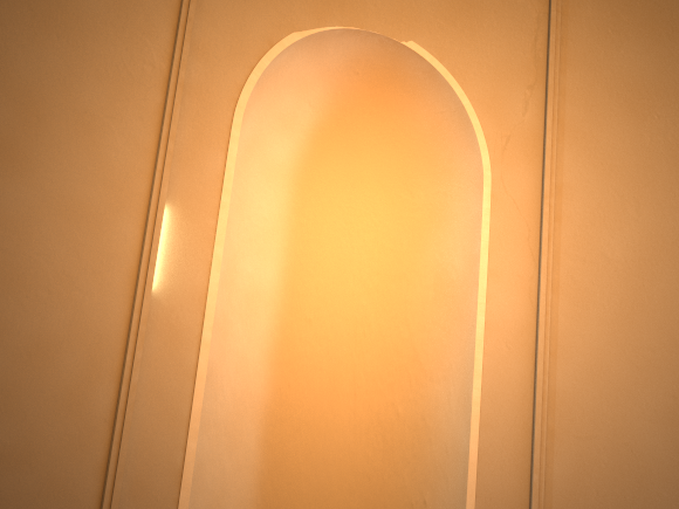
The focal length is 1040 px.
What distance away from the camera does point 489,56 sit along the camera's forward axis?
3789 millimetres

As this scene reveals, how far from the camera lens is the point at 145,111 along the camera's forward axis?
126 inches

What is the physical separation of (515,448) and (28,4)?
2.06m

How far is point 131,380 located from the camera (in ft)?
9.85

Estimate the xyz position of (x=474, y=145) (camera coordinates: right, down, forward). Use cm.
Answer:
(49, -39, 372)

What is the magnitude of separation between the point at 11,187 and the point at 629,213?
212 cm

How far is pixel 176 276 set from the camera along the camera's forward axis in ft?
10.4

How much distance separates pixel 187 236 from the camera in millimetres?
3200

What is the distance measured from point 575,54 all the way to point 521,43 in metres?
0.21

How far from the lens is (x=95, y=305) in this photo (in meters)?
3.00

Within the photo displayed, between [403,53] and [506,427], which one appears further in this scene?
[403,53]

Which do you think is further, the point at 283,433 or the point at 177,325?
the point at 283,433

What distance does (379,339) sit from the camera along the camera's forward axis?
3.81 metres

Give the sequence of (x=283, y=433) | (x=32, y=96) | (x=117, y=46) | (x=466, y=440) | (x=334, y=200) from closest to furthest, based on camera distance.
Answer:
(x=32, y=96) < (x=117, y=46) < (x=466, y=440) < (x=283, y=433) < (x=334, y=200)

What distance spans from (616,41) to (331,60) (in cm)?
109

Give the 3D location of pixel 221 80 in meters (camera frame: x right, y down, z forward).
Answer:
(-0.38, -0.57, 3.37)

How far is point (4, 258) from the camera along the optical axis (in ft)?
9.39

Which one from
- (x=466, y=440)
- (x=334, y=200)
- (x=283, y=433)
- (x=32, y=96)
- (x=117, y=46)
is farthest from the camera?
(x=334, y=200)

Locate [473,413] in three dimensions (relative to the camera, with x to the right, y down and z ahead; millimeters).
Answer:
(444, 526, 3434)

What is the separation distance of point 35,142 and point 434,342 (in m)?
1.54

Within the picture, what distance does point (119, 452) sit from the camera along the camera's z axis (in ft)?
9.66

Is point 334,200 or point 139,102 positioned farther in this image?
point 334,200

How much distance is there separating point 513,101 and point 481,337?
894 mm
